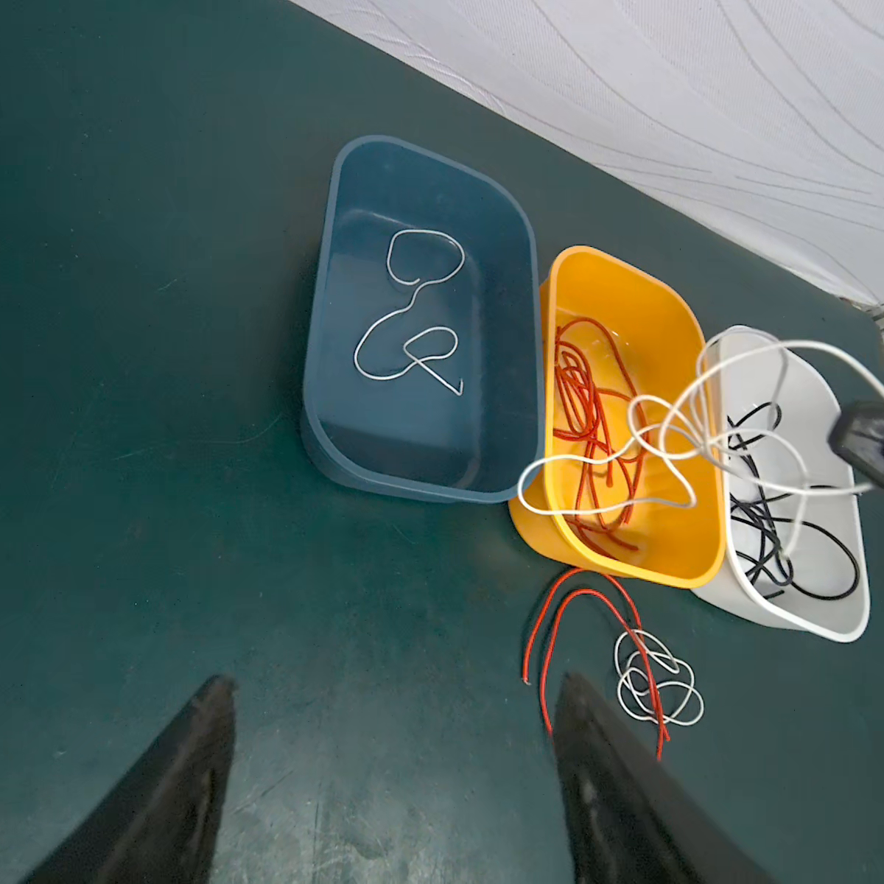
L/R of the glossy yellow bin at column 594, row 286 w.r.t. gripper ... right
the blue bin at column 398, row 437 distance along gripper axis (inches) ... 10.0
end effector approach offset of the glossy yellow bin at column 594, row 286 (inches) ... 14.9
